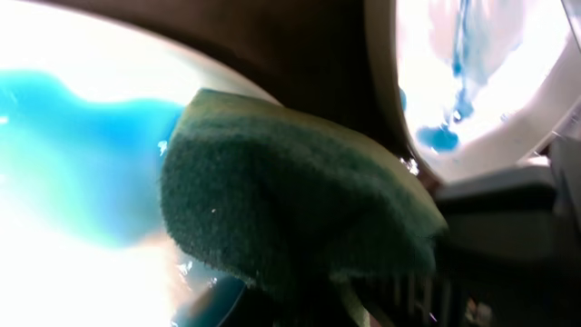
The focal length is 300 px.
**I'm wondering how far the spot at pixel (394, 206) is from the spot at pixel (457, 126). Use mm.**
91 mm

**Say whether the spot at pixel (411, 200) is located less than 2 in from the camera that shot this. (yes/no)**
No

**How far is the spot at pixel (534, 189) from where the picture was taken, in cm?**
7.3 cm

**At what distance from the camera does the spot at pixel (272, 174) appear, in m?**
0.072 m

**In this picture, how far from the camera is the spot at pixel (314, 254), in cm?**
8.0 cm

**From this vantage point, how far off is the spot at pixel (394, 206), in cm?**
7.6 cm

